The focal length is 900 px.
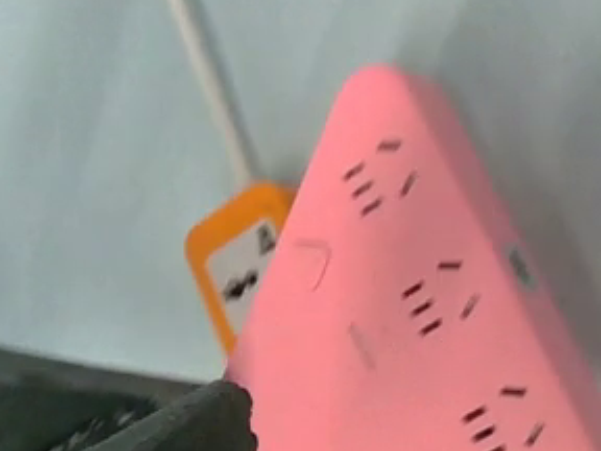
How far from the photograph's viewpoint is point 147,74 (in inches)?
16.77

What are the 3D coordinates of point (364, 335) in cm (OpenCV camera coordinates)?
(2.0, 3.4, 28.4)

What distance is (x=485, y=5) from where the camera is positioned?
33.2cm

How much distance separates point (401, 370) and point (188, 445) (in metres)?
0.160

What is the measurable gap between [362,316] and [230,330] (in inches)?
2.79

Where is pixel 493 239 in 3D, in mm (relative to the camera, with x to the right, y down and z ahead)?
(61, 4, 280)

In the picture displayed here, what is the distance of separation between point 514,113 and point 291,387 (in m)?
0.126

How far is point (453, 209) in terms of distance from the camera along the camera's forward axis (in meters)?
0.285

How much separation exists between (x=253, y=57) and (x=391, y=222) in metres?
0.133

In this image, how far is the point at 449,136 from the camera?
0.293 meters

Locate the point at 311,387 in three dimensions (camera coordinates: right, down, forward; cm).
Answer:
(0.4, 5.1, 28.7)

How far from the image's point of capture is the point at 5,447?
0.888ft

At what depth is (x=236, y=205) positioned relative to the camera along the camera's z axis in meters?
0.349

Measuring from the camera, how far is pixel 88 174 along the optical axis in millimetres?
441

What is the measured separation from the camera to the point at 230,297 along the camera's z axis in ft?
1.122

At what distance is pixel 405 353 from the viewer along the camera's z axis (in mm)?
279

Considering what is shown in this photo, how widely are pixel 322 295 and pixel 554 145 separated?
99 mm

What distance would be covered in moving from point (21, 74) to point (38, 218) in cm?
7.0
